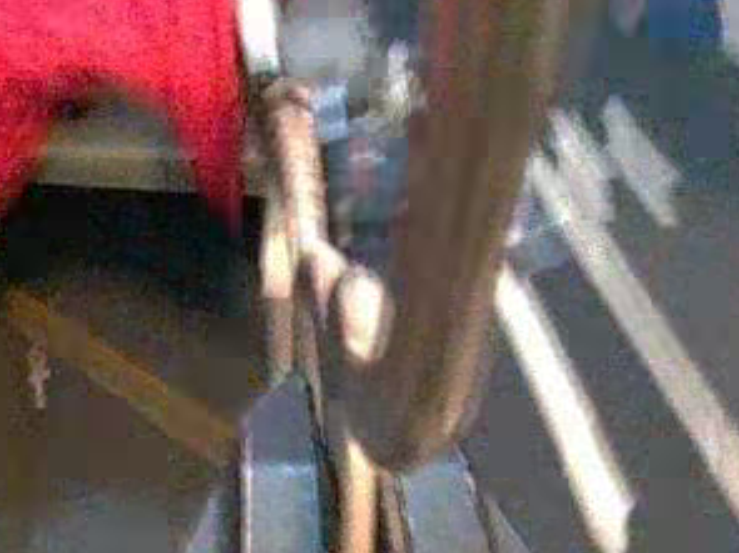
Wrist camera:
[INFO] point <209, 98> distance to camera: 1124 mm
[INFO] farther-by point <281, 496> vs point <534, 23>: 21 mm
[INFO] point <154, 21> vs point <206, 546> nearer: Point <206, 546>
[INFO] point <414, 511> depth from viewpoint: 79 mm
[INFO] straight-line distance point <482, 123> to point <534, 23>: 7 mm
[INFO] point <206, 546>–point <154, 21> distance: 1148 mm
